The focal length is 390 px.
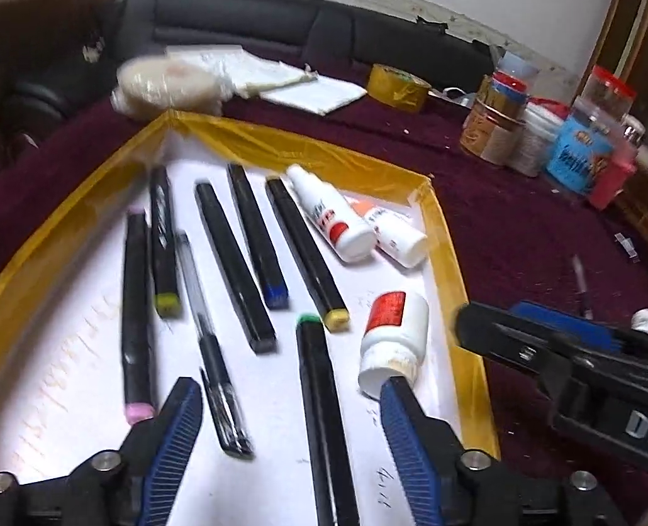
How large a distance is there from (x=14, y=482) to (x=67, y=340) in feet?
0.39

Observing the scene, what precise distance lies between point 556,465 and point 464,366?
10.2 cm

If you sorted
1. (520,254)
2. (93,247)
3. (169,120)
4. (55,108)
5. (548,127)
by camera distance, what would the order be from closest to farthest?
(93,247)
(169,120)
(520,254)
(548,127)
(55,108)

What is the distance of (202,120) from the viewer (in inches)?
11.46

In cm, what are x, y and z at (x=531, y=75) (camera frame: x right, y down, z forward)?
(37.1, -33.3, 55.8)

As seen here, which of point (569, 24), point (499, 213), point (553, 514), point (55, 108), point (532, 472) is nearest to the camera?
point (553, 514)

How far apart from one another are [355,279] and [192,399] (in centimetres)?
15.9

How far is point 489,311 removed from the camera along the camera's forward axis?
0.431ft

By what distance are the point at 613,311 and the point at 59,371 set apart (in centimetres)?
49.0

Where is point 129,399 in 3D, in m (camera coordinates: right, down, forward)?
(-0.080, 0.057, 0.140)

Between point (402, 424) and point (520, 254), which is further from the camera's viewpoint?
point (520, 254)

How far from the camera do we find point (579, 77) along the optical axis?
1529mm

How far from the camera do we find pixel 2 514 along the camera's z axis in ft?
0.15

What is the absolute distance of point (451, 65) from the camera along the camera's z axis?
1405 millimetres

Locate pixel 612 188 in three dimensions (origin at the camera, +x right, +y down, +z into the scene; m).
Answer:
(0.509, -0.138, 0.534)

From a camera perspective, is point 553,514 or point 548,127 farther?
point 548,127

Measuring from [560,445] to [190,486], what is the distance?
22.1 centimetres

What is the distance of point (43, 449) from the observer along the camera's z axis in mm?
118

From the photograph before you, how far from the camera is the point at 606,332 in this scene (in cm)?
13.6

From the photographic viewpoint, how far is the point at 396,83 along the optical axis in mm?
583

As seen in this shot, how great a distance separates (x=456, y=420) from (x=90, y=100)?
4.346 feet

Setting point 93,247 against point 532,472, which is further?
point 93,247

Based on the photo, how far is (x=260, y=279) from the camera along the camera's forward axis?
0.22 m
